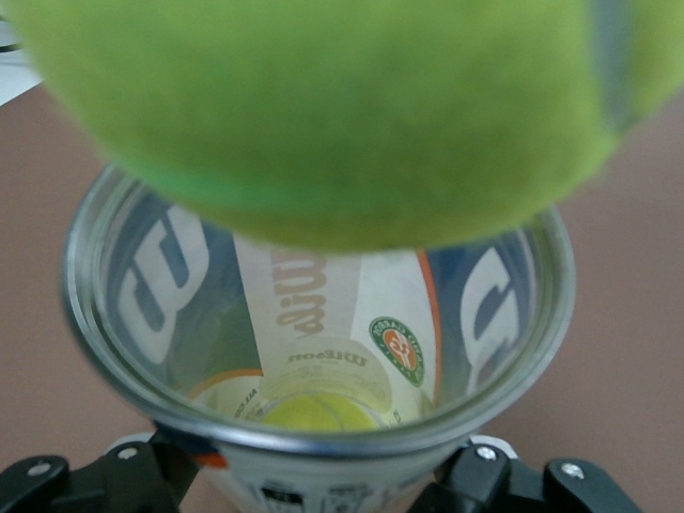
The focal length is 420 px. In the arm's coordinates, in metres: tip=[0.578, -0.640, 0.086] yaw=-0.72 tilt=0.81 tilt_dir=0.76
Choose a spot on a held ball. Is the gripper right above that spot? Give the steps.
Held ball: at (342, 107)
Going straight down, the gripper lands at: (314, 473)
Offset right in the picture ~ 0.000 m
Offset up in the picture ~ 0.018 m
Picture right, in the arm's axes = (cos(yaw), sin(yaw)) = (cos(-0.72), sin(-0.72)) = (0.752, -0.659)
Picture up, in the arm's axes = (-sin(yaw), cos(yaw)) = (0.659, 0.752)
Move = offset right * picture right + offset up * picture up = 0.000 * (0.752, -0.659) + 0.018 * (0.659, 0.752) = (0.012, 0.014) m
Target = tip + move = (0.578, -0.640) + (0.012, 0.014) = (0.590, -0.626) m
Distance to move = sqrt(0.012**2 + 0.014**2) = 0.018 m
Lined up (within 0.02 m)? 0.018 < 0.02, so yes
